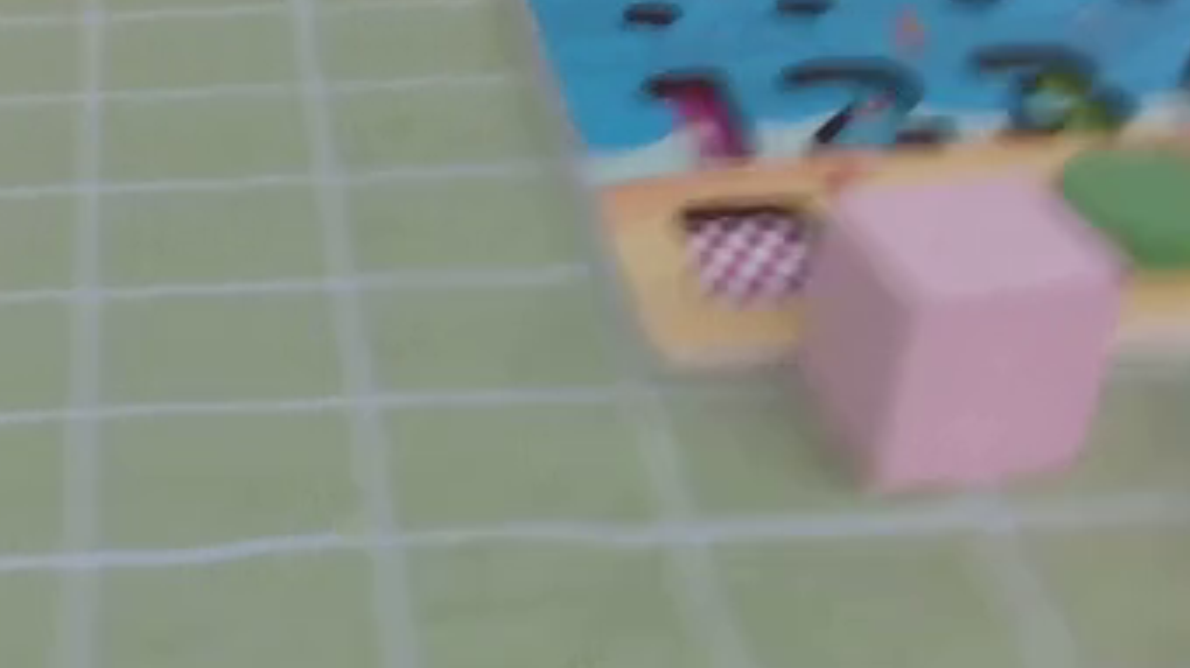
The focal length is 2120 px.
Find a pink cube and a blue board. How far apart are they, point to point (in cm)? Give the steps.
Pink cube: at (960, 295), depth ≈ 32.2 cm
Blue board: at (953, 15), depth ≈ 47.1 cm
Gap across the image ≈ 9.5 cm
Depth gap = 47.1 - 32.2 = 14.9 cm
Total distance = sqrt(gap across the image^2 + depth gap^2) = sqrt(9.5^2 + 14.9^2) = 17.7 cm
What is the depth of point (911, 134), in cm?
43.1
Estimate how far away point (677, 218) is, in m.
0.406
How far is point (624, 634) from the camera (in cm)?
31.9
